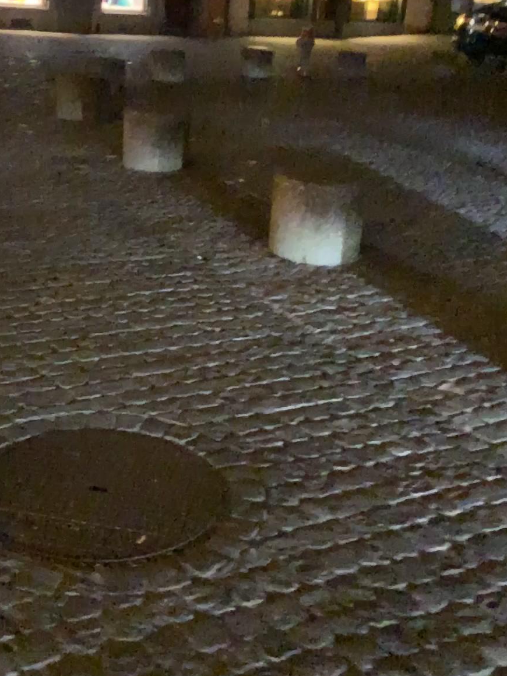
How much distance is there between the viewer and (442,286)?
14.9 ft

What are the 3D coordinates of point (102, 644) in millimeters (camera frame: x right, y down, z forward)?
(-326, 660, 1971)

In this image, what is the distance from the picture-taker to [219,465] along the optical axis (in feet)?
8.98

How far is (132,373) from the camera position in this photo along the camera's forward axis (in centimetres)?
329

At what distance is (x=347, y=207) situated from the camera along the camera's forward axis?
4886 mm

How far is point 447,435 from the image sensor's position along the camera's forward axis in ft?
10.2

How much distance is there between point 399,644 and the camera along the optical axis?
2.08 meters

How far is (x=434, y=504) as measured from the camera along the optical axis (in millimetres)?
2672

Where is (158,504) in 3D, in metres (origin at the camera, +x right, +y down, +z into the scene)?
(-0.26, 0.46, 2.50)

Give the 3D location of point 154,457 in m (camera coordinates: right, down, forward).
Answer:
(-0.30, 0.36, 2.74)

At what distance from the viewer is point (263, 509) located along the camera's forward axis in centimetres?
255

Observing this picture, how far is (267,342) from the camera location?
12.2ft
